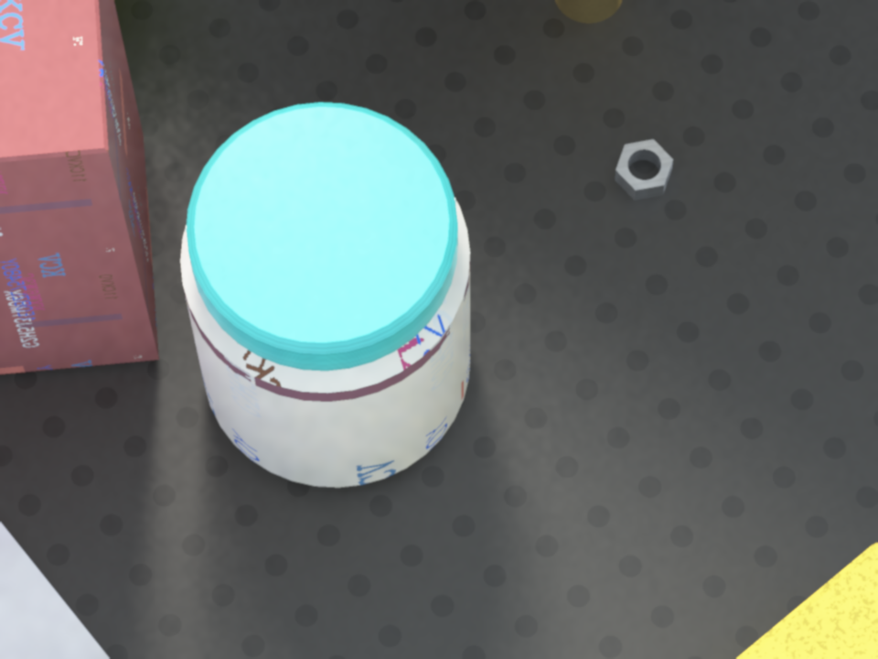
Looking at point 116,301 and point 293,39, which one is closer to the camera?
point 116,301

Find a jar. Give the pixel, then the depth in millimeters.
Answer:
(328, 294), 775 millimeters

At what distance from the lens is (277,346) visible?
773 millimetres

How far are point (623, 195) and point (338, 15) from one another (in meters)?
0.089

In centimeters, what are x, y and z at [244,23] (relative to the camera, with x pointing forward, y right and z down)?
(90.4, -5.0, -7.9)

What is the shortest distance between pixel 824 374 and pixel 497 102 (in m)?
0.110

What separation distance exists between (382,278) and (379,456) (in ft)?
0.239

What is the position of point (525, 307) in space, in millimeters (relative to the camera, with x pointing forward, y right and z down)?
(875, 22, -6)

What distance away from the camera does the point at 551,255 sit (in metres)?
0.880

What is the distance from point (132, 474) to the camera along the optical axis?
0.860m

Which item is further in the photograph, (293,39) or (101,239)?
(293,39)

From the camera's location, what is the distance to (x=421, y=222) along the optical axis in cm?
78.1

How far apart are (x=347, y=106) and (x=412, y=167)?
0.071ft

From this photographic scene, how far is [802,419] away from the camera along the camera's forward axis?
0.864 meters

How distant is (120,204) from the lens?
0.775 m

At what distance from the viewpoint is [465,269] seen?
79.8 centimetres

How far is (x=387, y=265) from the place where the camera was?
0.778 meters

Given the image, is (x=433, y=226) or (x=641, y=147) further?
(x=641, y=147)
